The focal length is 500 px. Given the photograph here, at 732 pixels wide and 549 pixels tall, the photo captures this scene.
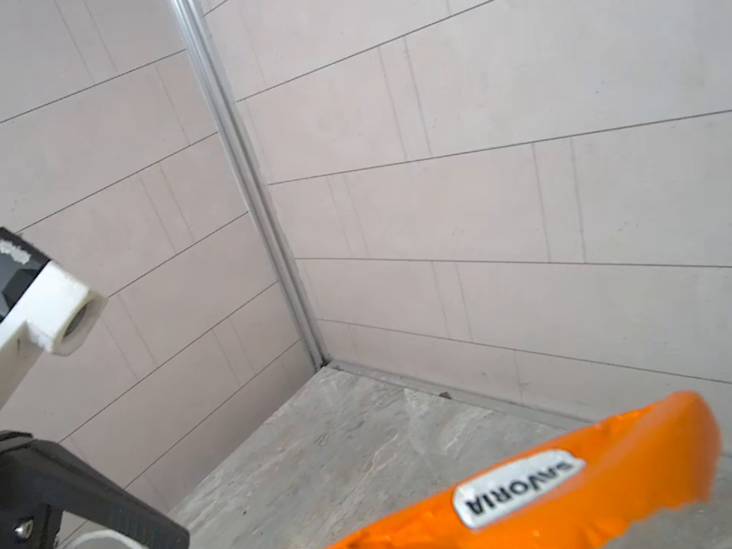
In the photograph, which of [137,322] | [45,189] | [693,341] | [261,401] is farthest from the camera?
[261,401]

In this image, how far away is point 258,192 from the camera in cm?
87.0

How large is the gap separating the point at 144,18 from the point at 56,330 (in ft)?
2.279

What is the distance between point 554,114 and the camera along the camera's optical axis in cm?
54.1

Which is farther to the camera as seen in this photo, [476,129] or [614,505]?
[476,129]

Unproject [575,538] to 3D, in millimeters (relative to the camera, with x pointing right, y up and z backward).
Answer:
(26, -31, -65)

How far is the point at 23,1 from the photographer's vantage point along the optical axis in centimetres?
62.5

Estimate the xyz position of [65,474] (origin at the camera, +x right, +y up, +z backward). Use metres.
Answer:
(-0.119, -0.074, -0.179)

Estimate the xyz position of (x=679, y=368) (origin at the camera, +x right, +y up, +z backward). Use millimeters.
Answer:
(326, -96, -579)

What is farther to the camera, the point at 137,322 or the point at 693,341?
the point at 137,322

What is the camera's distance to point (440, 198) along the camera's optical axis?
26.25 inches

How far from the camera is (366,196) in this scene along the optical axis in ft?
2.433

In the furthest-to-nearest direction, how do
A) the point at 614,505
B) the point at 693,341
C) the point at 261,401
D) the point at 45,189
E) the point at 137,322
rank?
the point at 261,401
the point at 137,322
the point at 45,189
the point at 693,341
the point at 614,505

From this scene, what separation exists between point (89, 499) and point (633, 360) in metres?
0.590

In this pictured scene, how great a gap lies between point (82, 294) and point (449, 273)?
1.853 feet

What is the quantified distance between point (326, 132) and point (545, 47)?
1.014ft

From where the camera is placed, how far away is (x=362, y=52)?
639mm

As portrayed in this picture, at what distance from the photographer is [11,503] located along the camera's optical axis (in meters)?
0.165

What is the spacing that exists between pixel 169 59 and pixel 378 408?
0.597m

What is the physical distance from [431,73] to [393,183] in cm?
14.3

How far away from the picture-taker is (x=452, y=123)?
0.611m

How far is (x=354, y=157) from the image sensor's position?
0.723 m

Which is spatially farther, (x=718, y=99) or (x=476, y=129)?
(x=476, y=129)
